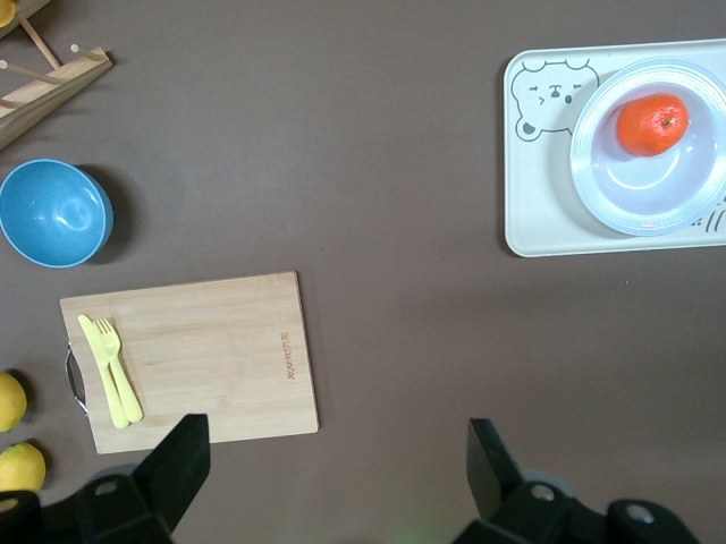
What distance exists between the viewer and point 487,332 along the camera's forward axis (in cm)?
62.8

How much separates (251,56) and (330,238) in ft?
0.833

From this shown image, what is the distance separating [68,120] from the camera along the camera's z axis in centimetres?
57.0

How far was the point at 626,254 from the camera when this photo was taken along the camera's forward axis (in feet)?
1.996

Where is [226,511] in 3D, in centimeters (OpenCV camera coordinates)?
(-21.6, 36.3, 67.4)

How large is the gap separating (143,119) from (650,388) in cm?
80.5

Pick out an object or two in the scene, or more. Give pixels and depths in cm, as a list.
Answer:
- plate (652, 190): 59.2 cm
- tray (534, 221): 59.7 cm

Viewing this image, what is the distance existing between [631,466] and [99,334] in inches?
31.80

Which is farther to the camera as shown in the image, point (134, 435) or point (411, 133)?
point (134, 435)

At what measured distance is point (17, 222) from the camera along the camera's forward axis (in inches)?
21.84

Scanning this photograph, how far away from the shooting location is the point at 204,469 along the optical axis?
0.149 m

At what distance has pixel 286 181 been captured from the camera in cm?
58.7

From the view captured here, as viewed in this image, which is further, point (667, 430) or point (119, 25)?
point (667, 430)

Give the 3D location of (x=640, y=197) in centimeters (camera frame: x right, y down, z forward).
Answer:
(37.3, -10.8, 59.3)

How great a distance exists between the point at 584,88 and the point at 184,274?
59.1cm

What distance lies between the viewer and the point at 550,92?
22.40 inches

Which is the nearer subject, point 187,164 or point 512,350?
point 187,164

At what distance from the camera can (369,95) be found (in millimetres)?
569
